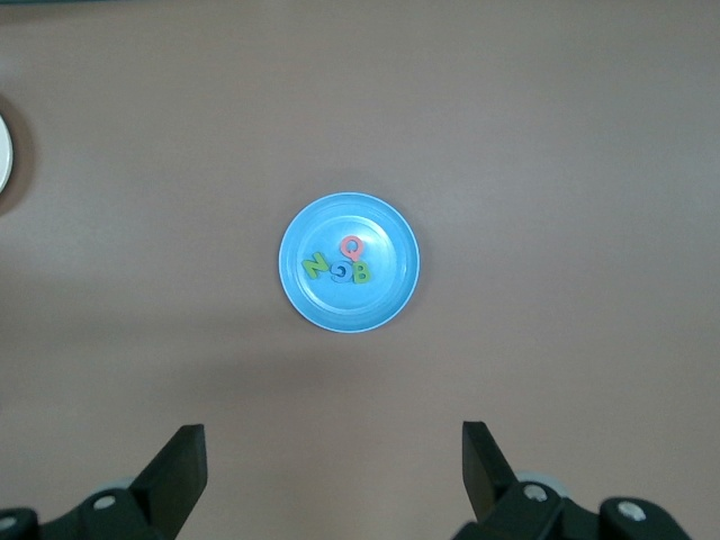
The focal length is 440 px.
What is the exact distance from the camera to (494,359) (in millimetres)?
641

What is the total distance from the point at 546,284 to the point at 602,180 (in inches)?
6.68

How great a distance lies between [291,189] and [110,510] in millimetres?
560

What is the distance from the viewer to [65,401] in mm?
650

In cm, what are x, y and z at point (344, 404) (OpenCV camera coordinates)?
(-2.7, 19.7, 64.7)

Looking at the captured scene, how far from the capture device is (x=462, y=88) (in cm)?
61.9

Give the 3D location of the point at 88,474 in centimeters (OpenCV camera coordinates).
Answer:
(-41.7, 30.8, 65.5)

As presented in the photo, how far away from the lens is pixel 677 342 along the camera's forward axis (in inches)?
25.09

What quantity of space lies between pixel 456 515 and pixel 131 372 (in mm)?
535

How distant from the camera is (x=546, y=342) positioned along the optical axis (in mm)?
639

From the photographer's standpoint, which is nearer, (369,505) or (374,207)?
(374,207)

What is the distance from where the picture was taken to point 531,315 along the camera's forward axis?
637mm

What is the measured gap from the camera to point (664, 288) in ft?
2.077

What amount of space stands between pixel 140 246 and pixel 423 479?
546 millimetres

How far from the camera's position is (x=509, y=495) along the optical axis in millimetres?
106

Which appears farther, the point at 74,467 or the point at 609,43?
the point at 74,467
